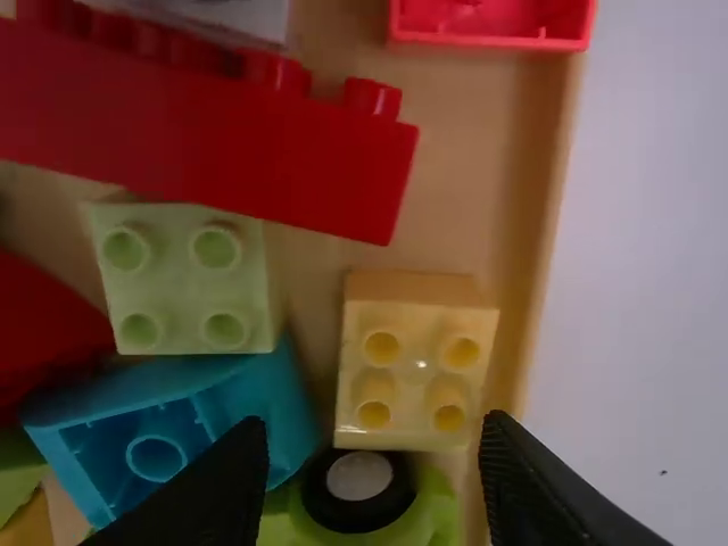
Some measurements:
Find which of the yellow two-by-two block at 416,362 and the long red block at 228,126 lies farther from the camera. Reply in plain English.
The yellow two-by-two block sits farther back.
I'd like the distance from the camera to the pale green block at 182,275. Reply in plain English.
It's 0.085 m away.
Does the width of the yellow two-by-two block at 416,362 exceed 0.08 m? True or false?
false
